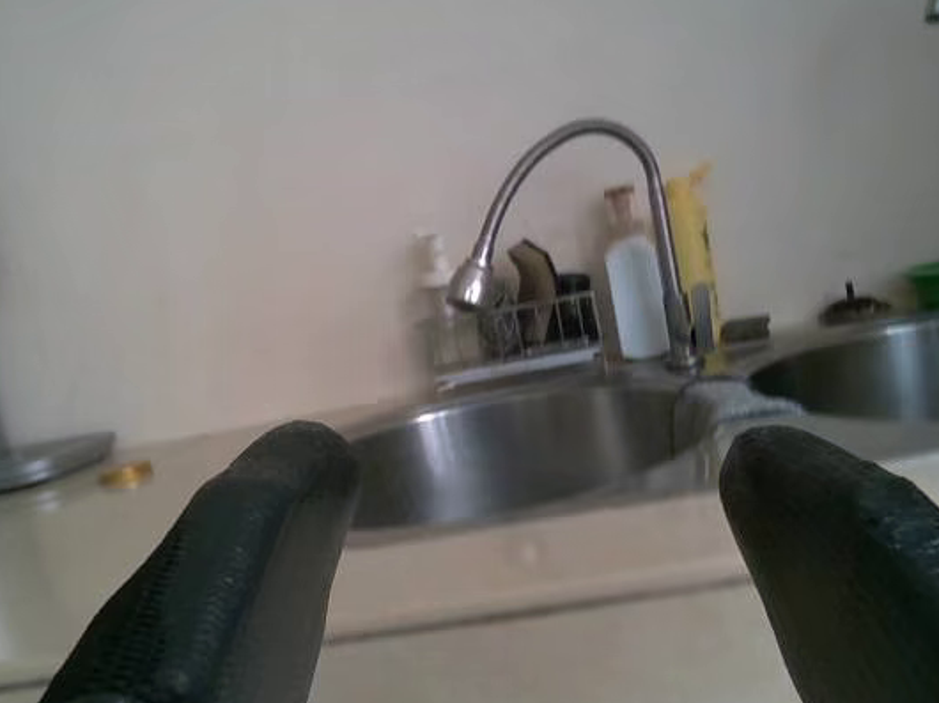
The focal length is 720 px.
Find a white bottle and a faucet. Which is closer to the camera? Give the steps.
White bottle: pixel (629, 255), depth ≈ 75.8 cm
Faucet: pixel (473, 282), depth ≈ 58.6 cm
Depths: 58.6 < 75.8
Closer to the camera: faucet
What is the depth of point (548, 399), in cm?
74.6
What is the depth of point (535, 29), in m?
0.808
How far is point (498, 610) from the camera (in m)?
0.287
